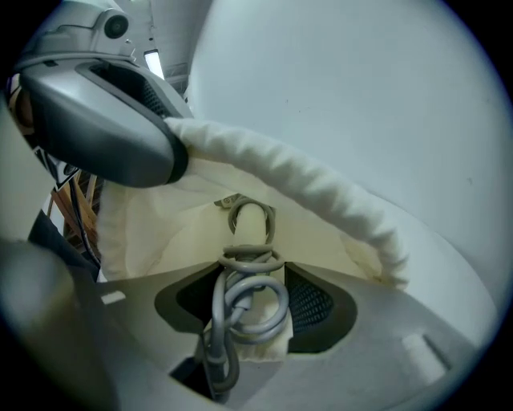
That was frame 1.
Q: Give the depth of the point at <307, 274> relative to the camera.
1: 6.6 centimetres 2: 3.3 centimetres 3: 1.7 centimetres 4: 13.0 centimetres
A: 1
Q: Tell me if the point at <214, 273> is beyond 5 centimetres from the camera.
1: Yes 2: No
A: 1
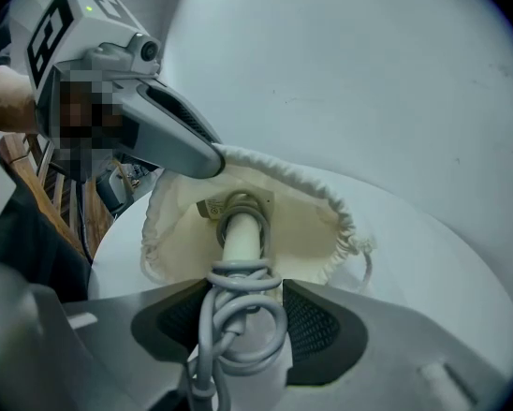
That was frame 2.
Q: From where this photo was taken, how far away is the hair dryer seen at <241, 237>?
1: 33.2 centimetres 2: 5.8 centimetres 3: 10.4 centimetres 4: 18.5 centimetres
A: 3
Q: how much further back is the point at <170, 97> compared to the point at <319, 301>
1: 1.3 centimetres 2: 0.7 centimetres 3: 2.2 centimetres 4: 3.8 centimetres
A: 4
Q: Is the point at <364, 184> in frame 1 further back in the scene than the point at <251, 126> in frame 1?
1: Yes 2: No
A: 2
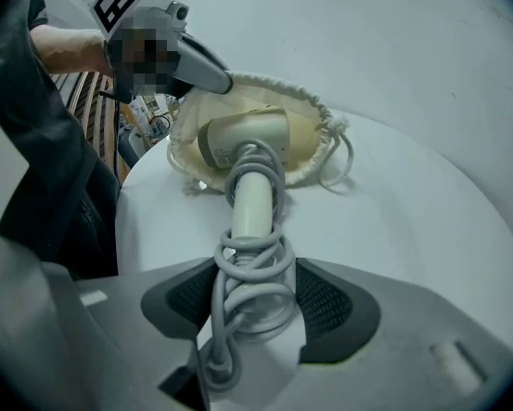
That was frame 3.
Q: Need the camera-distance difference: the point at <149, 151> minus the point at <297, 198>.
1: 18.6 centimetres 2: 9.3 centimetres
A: 1
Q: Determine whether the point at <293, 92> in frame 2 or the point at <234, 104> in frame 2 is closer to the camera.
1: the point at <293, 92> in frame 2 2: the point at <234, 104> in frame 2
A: 1
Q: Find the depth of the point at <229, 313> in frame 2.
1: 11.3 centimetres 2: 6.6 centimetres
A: 2
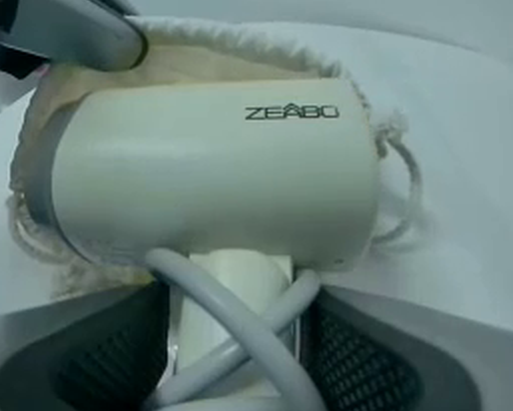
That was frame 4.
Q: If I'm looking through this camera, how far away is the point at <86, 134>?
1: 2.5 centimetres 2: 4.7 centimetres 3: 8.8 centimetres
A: 3
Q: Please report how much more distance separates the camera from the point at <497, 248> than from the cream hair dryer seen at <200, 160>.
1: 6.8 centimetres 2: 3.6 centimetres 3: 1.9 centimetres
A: 1
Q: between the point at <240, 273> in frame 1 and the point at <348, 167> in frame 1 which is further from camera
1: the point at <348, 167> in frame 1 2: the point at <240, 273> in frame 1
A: 1
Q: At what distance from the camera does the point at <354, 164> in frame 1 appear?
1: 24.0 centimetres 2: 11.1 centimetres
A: 1
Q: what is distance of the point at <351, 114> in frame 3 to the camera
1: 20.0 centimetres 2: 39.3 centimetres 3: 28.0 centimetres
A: 3
